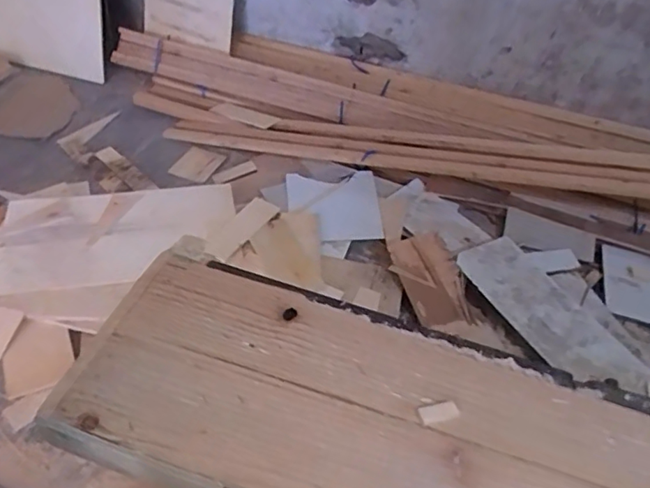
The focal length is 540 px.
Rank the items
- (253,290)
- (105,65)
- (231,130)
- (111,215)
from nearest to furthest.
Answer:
(253,290) < (111,215) < (231,130) < (105,65)

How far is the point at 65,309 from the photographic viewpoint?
1563 millimetres

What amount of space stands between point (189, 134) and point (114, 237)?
76.2 centimetres

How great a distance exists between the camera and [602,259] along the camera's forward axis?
74.57 inches

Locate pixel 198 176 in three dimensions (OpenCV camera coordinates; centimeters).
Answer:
(-50.0, -26.4, 214.9)

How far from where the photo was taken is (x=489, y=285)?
5.517ft

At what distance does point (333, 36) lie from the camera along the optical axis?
2.57m

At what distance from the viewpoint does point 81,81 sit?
2.64 metres

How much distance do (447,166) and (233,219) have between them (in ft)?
2.56

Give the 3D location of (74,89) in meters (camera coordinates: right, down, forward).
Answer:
(-1.210, -0.746, 2.624)

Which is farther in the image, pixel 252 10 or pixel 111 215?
pixel 252 10

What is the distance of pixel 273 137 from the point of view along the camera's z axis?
225.5 cm

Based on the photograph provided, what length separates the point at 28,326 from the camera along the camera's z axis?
153.5cm

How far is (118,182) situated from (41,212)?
1.030 ft

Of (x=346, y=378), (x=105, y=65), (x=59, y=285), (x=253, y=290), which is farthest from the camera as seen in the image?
(x=105, y=65)

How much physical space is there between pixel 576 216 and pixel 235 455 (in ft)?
5.88

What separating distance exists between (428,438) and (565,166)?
1496 mm

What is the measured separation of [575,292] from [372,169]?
0.82 meters

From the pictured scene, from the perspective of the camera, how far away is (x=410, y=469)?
497 millimetres

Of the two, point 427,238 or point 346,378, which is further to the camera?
point 427,238

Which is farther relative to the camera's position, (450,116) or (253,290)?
(450,116)

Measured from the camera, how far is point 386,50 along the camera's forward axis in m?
2.46

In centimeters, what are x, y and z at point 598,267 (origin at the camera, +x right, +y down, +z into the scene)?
(93.3, 8.2, 187.6)
